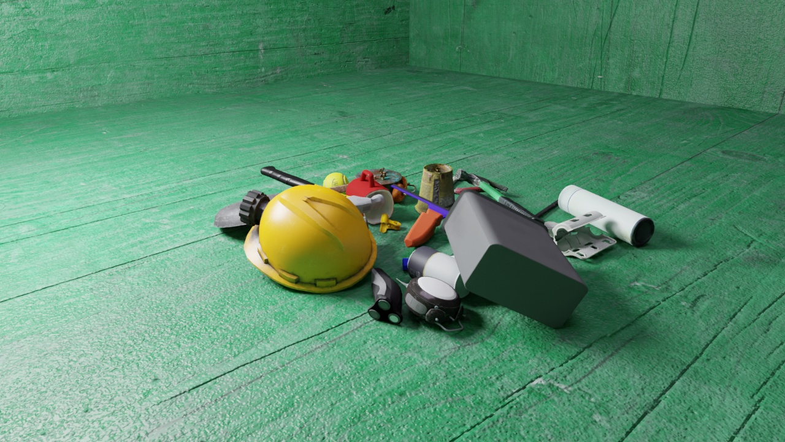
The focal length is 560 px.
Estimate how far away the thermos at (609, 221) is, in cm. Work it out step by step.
Edges: (559, 193), (651, 236)
True size across the line of sight ≈ 22.5 cm
Apparent size = √((651 − 559)² + (236 − 193)²) = 102 px
Distance from the camera = focal length × true size ÷ apparent size = 560 × 22.5 ÷ 102 = 123.5 cm
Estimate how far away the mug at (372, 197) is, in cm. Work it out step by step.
Edges: (357, 177), (387, 218)
True size across the line of sight ≈ 11.6 cm
Apparent size = √((387 − 357)² + (218 − 177)²) = 51 px
Distance from the camera = focal length × true size ÷ apparent size = 560 × 11.6 ÷ 51 = 127.4 cm
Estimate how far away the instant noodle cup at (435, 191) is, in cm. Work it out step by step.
Edges: (426, 165), (426, 211)
True size across the line of sight ≈ 10.9 cm
Apparent size = 211 − 165 = 46 px
Distance from the camera = focal length × true size ÷ apparent size = 560 × 10.9 ÷ 46 = 132.7 cm
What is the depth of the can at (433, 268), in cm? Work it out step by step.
Edges: (402, 264), (468, 291)
True size across the line of sight ≈ 12.7 cm
Apparent size = √((468 − 402)² + (291 − 264)²) = 71 px
Distance from the camera = focal length × true size ÷ apparent size = 560 × 12.7 ÷ 71 = 100.2 cm
